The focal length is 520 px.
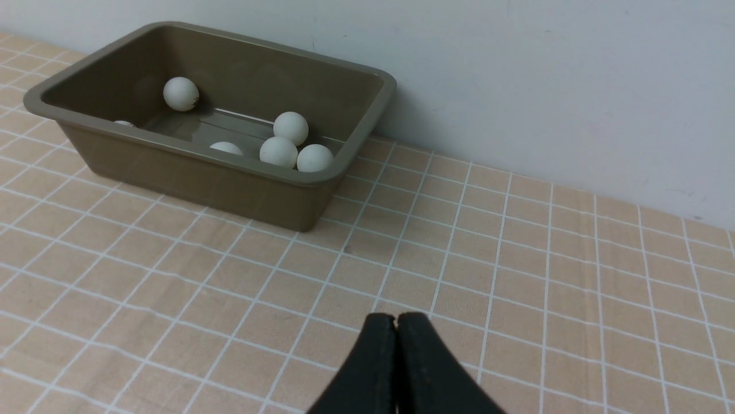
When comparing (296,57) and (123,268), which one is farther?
(296,57)

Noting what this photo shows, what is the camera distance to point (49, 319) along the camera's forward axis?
40.2 cm

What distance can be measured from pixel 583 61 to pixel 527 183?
146mm

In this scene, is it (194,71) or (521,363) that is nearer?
(521,363)

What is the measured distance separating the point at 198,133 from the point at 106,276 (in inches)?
9.03

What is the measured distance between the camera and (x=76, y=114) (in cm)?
45.6

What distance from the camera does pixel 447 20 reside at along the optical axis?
0.541 m

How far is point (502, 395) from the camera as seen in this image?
395 mm

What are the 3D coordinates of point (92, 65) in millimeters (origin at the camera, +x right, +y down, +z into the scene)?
(-292, -154, 534)

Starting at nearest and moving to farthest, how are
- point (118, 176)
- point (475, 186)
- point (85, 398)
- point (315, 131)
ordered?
point (85, 398) → point (118, 176) → point (475, 186) → point (315, 131)

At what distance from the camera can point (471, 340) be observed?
0.429 m

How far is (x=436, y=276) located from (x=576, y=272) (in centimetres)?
14.0

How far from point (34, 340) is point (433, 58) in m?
0.450

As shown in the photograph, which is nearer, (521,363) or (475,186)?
(521,363)

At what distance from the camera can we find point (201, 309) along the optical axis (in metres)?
0.424

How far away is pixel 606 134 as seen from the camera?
56.1 centimetres

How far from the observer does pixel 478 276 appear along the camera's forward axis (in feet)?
1.592

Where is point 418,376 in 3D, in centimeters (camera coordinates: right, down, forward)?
(0.7, 2.7, 8.7)

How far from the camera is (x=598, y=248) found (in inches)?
21.02

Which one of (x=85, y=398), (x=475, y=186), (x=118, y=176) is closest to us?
(x=85, y=398)

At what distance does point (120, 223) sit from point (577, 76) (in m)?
0.469

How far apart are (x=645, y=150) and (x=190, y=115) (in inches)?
20.62

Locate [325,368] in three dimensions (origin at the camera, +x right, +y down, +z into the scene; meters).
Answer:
(-0.041, 0.116, 0.396)
